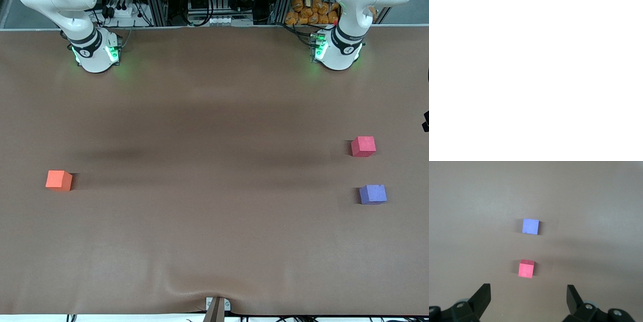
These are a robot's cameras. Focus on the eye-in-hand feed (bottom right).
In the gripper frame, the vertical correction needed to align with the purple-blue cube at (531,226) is 97 millimetres up.
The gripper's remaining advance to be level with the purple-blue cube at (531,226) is 367 millimetres.
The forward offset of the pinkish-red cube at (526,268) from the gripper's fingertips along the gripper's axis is 380 millimetres.
